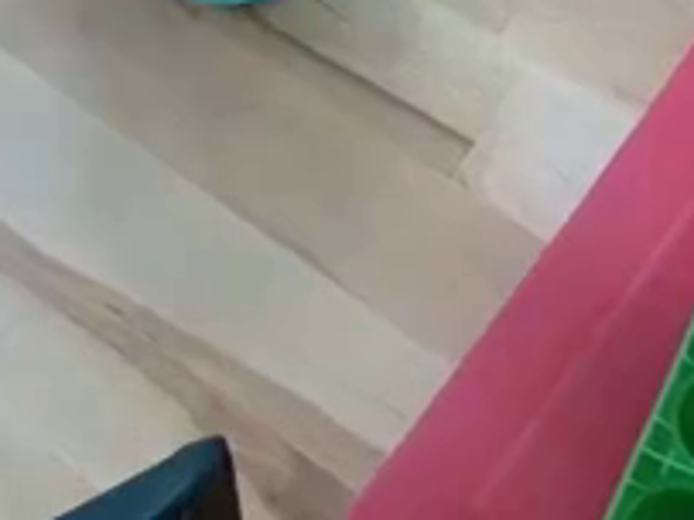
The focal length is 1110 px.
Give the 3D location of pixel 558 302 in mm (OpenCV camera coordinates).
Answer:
(59, 12, 304)

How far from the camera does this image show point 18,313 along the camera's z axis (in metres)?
0.358

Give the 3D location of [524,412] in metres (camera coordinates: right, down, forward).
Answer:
(0.049, 0.042, 0.300)

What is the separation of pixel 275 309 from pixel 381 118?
0.213ft

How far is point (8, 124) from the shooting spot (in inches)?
14.88

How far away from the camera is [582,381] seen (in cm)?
29.8

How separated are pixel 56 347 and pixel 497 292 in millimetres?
135

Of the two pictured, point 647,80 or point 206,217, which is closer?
point 647,80

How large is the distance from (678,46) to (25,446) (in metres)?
0.225

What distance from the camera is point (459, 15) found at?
33.8 cm

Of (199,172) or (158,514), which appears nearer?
(158,514)

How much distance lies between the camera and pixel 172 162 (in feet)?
1.166

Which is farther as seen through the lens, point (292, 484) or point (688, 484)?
point (292, 484)

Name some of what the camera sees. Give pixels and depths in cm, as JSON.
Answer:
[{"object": "pink tray", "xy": [579, 443], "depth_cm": 29.4}]

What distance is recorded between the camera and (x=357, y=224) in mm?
330

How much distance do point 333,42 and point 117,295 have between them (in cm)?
10.0

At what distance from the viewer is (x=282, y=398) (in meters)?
0.323

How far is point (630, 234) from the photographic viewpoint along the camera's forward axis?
303 millimetres
